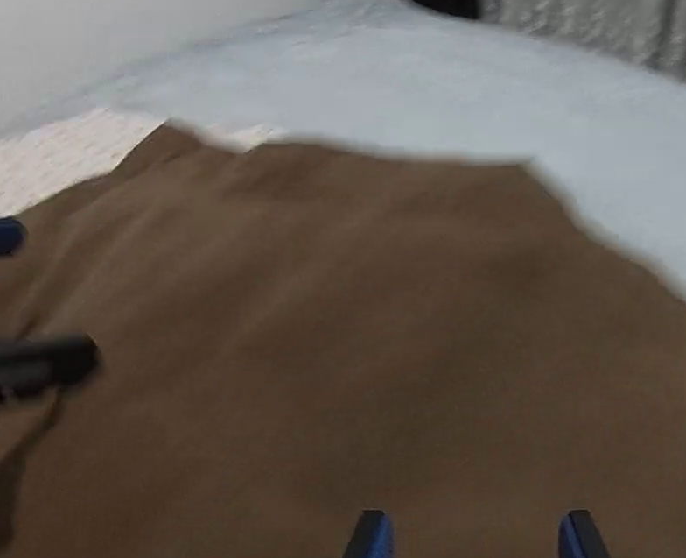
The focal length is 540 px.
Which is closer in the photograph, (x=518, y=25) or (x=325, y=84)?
(x=325, y=84)

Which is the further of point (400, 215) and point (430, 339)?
point (400, 215)

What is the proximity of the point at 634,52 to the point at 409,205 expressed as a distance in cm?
201.2

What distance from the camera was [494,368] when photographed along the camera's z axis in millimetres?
161

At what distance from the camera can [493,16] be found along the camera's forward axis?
6.640 feet

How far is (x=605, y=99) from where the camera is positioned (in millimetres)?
700

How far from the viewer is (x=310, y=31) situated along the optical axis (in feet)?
3.167

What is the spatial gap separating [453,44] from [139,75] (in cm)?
53.4

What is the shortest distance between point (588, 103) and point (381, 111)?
0.992ft

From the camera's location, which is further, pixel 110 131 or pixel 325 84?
pixel 325 84

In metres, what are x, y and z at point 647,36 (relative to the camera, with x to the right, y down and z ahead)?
(1.065, -0.989, 1.673)

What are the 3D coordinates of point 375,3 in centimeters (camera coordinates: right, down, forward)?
(4.0, -67.3, 119.4)

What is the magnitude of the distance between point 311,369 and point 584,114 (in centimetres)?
60.4

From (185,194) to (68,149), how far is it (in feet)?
1.154

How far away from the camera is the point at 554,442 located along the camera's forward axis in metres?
0.136

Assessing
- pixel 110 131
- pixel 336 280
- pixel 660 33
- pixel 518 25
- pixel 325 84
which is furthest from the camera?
pixel 518 25

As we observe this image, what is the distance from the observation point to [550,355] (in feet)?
0.532

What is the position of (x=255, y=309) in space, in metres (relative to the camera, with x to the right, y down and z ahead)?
(-0.032, 0.010, 0.197)

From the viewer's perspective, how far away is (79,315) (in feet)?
0.685

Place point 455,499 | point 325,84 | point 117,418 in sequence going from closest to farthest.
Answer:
point 455,499
point 117,418
point 325,84

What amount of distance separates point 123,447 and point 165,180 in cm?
19.2

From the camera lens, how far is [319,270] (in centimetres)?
21.0

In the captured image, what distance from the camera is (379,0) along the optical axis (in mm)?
1215
